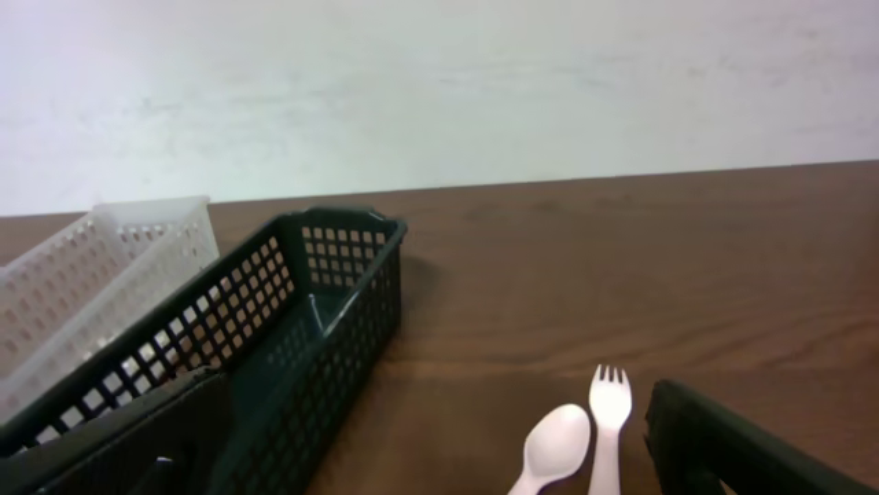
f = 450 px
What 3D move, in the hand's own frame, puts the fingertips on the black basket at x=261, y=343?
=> 14.7 cm left, 15.7 cm down and 23.1 cm forward
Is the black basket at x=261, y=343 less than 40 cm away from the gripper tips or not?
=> Yes
